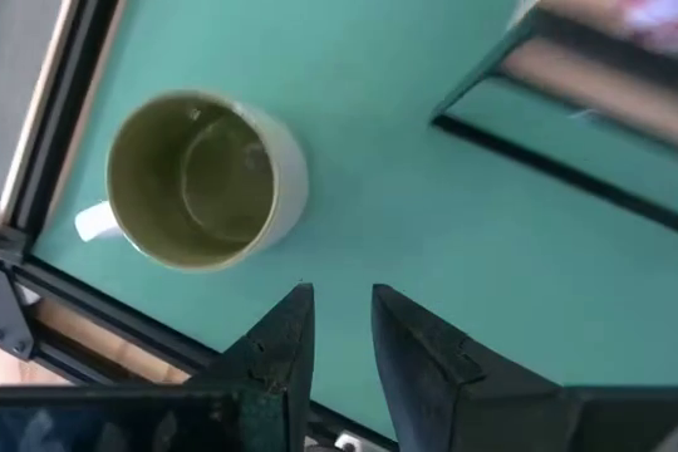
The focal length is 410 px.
How far is the olive-lined mug at 200,178 beyond where the jaws currently end, along the gripper axis? Measure in centimeters. 18.2 centimetres
How far laterally do the gripper fingers have to travel to be aligned with the olive-lined mug at 200,178? Measure in centimeters. left: 8.5 centimetres
